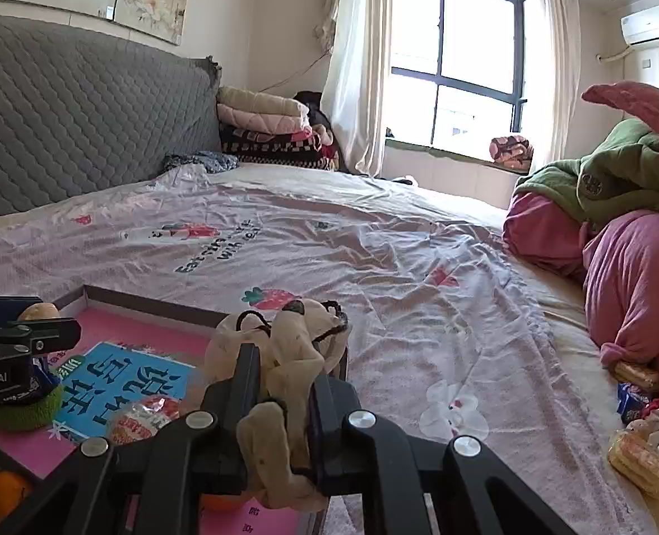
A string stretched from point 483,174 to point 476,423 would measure 2.808 m.
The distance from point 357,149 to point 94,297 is 2.397 m.
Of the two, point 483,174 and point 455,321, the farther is point 483,174.
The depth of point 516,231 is 0.767 m.
